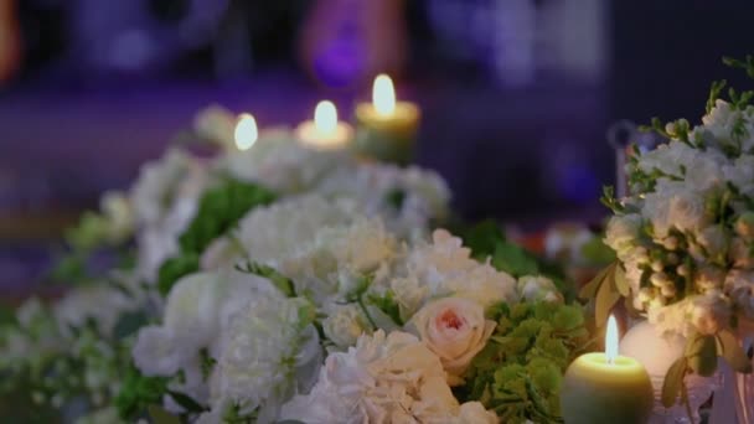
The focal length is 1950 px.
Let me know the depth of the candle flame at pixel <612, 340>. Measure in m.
Roughly 1.41m.
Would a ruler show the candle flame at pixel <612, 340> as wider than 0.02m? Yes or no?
No.
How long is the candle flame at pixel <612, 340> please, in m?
Roughly 0.03m.
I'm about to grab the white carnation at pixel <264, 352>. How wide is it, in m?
Roughly 0.10m.
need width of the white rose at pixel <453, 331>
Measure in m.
Roughly 0.05m.
